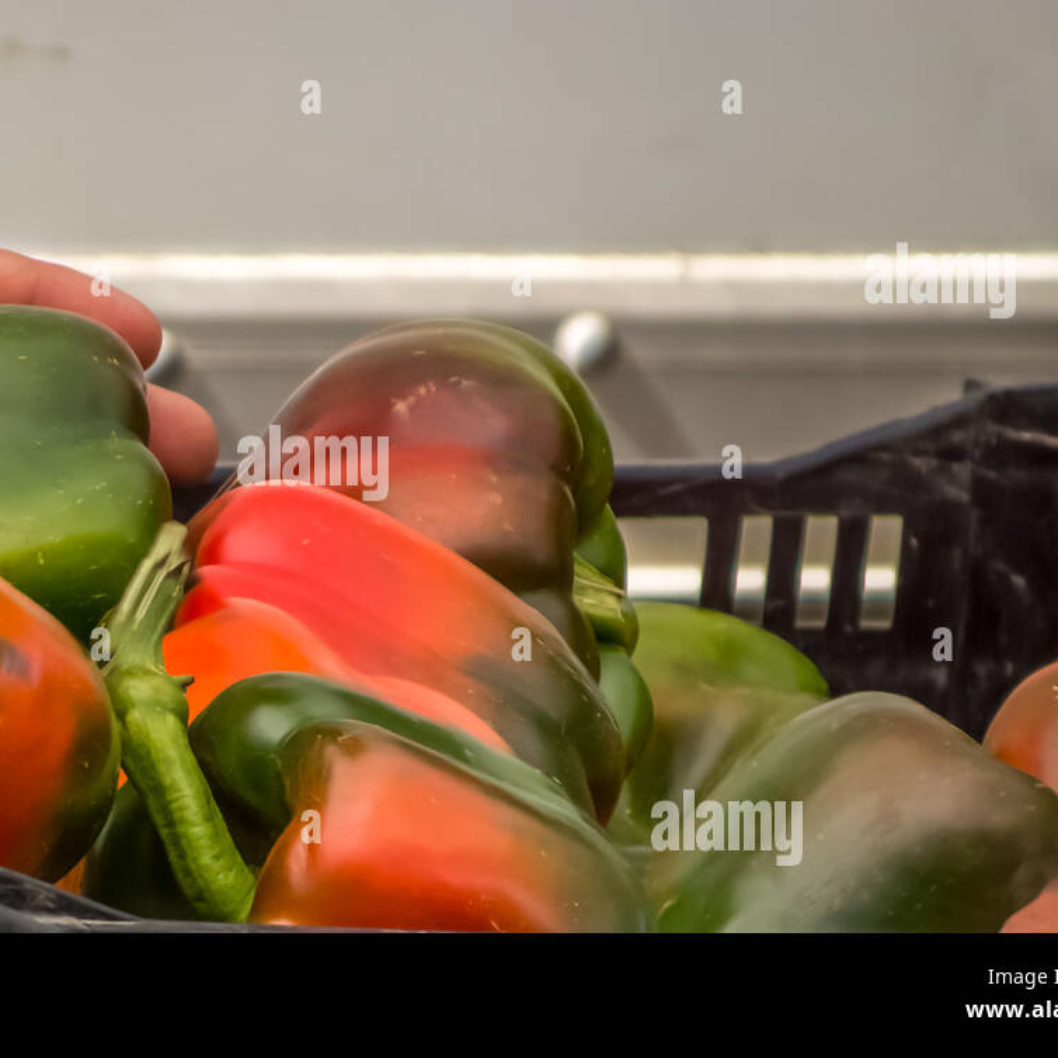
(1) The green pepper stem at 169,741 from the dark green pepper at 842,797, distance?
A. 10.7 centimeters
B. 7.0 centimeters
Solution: A
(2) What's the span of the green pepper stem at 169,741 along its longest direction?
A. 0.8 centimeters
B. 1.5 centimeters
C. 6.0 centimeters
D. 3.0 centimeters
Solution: C
